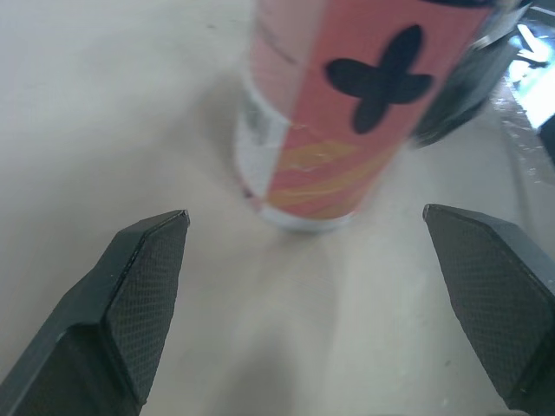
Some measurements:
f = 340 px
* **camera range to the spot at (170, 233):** 8.7 cm
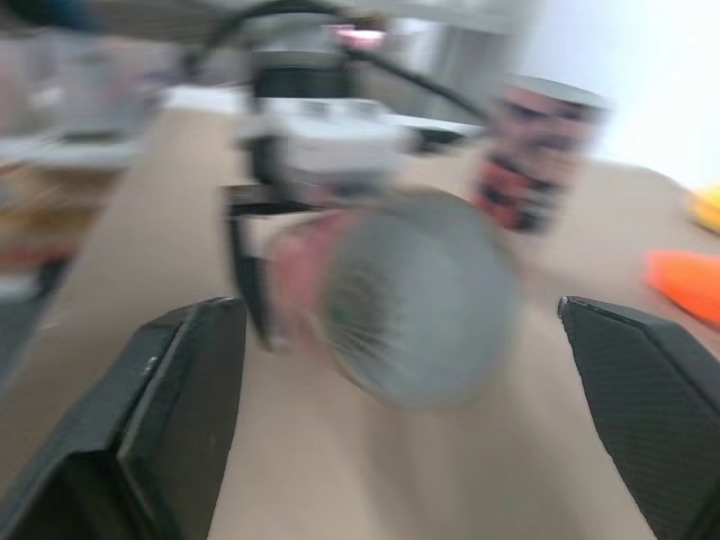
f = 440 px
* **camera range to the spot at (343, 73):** 22.7 cm
